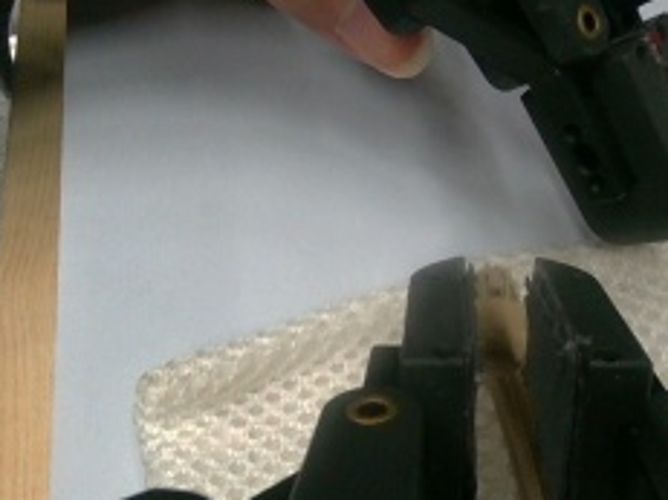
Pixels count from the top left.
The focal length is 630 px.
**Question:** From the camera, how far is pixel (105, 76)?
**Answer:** 18.7cm

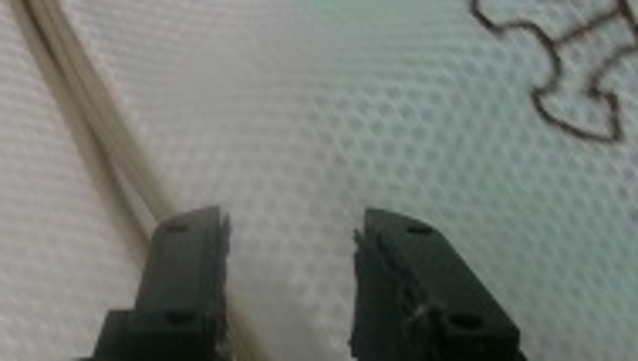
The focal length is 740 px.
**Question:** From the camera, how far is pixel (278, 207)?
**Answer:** 15.3cm

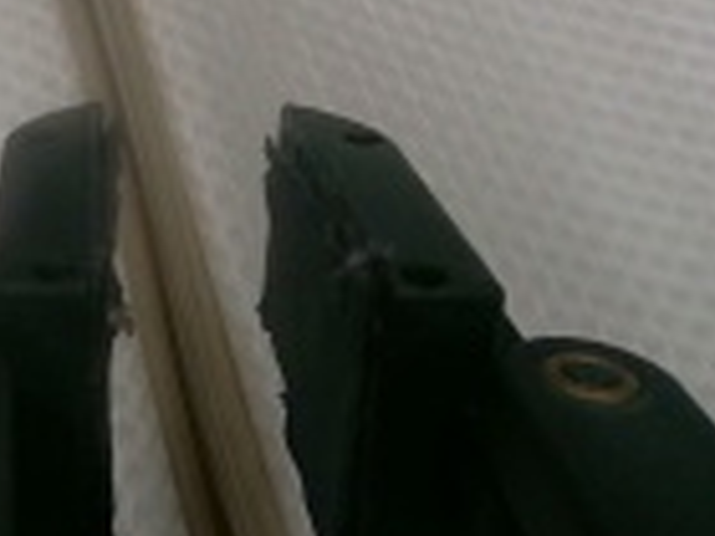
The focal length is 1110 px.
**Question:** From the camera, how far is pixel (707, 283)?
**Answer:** 16.7cm

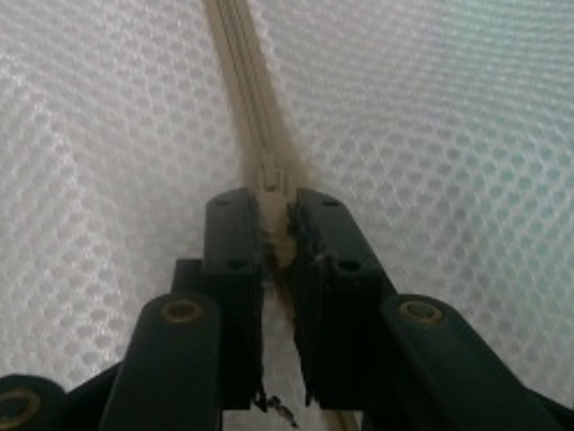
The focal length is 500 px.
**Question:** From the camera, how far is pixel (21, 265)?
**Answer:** 11.3cm

